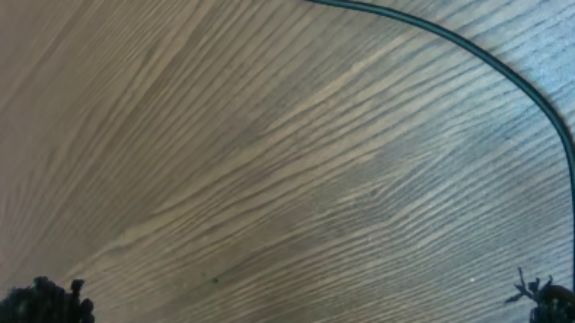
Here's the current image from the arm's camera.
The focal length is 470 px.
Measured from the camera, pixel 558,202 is 230 mm away.
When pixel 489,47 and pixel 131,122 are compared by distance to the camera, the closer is pixel 489,47.
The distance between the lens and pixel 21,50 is 513 mm.
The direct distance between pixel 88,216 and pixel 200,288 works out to 155 mm.
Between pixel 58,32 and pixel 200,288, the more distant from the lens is pixel 58,32.
